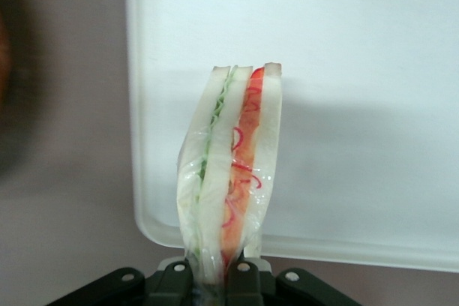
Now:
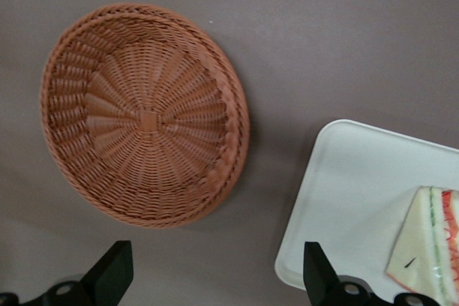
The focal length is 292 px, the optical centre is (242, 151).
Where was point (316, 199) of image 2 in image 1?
[168, 110]
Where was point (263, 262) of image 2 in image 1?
[128, 223]
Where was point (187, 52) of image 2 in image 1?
out of view
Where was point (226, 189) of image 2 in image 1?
out of view
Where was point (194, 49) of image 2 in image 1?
out of view
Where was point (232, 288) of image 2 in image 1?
[100, 270]
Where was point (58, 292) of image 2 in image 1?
on the gripper
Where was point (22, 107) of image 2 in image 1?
out of view
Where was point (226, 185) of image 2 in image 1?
out of view
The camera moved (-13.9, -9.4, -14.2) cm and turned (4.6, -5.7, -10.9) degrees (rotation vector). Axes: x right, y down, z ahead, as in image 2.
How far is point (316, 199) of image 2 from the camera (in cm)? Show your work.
In image 1: (168, 110)
Lens distortion: small
Without the rotation = (168, 110) rotated by (-4.6, 5.7, 10.9) degrees = (205, 124)
Parallax in x = 205 − 316 = -111 px
Pixels from centre = 205 − 242 = -37 px
Depth = (focal length × move right − pixels from centre × move ahead) / parallax = (292 × (-13.9) − (-37) × (-14.2)) / (-111) = (-4058.8 − 525.4) / (-111) = -4584.2 / (-111) = 41.3 cm
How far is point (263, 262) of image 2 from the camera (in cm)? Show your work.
In image 1: (128, 223)
Lens distortion: small
Without the rotation = (128, 223) rotated by (-4.6, 5.7, 10.9) degrees = (145, 225)
Parallax in x = 145 − 263 = -118 px
Pixels from centre = 145 − 242 = -97 px
Depth = (focal length × move right − pixels from centre × move ahead) / parallax = (292 × (-13.9) − (-97) × (-14.2)) / (-118) = (-4058.8 − 1377.4) / (-118) = -5436.2 / (-118) = 46.1 cm
